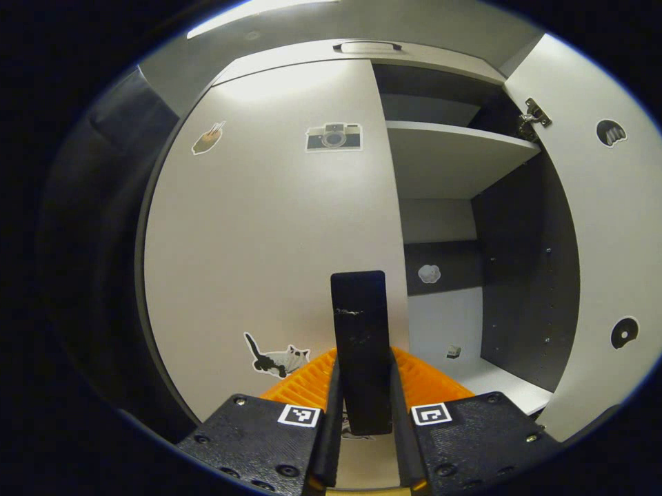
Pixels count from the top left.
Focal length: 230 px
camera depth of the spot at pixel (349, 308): 10.8 cm
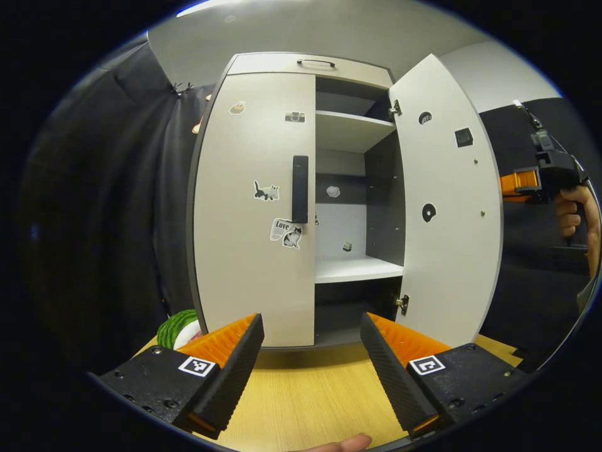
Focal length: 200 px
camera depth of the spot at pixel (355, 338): 45.4 cm
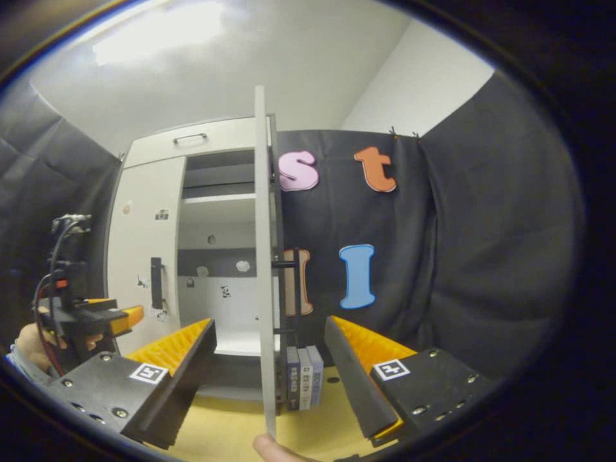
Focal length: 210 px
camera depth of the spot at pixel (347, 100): 179.8 cm
